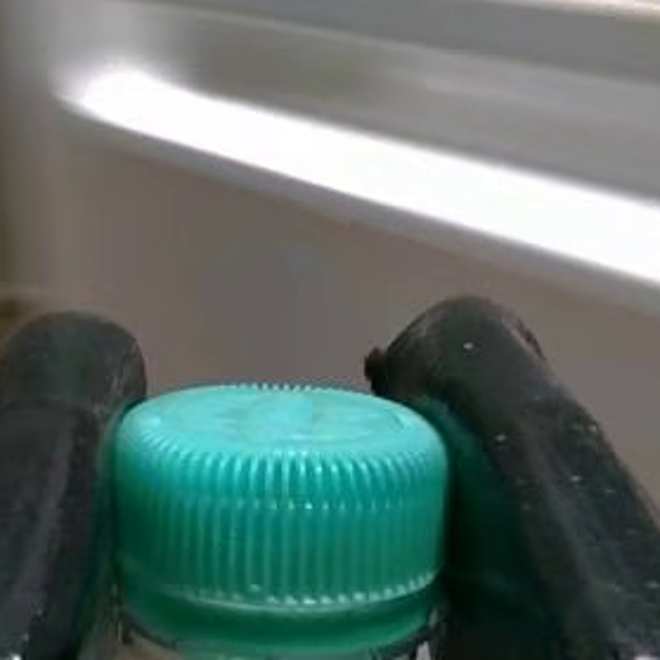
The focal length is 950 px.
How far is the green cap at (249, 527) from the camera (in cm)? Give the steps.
Physical size ≈ 2.5 cm
Edges: (119, 527), (443, 527)
Size in pixels = 443 - 119 = 324 px
Depth = focal length × physical size / size in pixels = 950 × 2.5 / 324 = 7.3 cm
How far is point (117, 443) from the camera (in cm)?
7.6
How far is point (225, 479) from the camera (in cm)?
6.9
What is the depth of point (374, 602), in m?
0.070
